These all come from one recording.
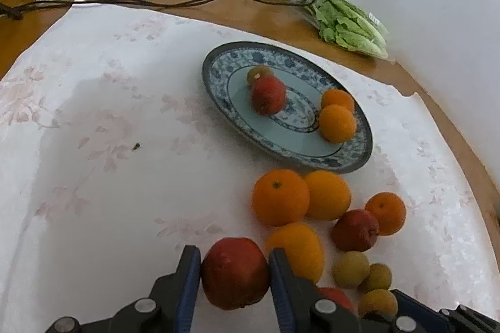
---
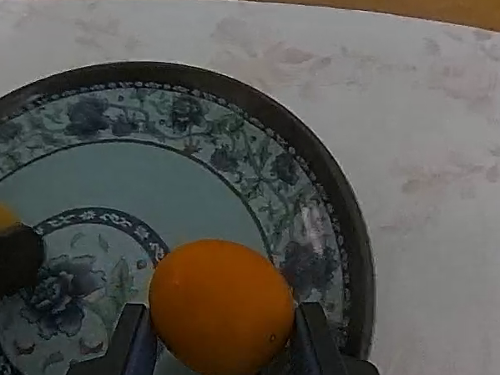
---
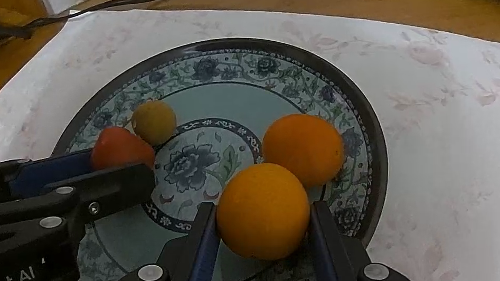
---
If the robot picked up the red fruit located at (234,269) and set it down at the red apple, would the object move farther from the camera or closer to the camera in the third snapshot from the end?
farther
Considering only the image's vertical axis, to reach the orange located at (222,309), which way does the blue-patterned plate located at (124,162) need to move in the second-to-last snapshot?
down
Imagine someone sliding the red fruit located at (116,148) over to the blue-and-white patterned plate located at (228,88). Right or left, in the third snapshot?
right
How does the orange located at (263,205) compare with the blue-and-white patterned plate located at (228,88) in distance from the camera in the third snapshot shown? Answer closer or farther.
closer
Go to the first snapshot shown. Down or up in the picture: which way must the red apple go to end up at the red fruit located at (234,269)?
down
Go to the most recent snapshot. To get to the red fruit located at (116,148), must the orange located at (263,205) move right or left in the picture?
left
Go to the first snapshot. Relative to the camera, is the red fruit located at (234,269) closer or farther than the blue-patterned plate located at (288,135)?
closer
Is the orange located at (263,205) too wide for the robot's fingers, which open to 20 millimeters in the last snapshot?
yes
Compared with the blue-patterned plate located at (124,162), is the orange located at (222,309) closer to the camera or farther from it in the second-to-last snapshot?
closer
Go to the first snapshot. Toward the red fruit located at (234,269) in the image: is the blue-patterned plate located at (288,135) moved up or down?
down
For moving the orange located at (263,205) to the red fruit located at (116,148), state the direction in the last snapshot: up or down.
up
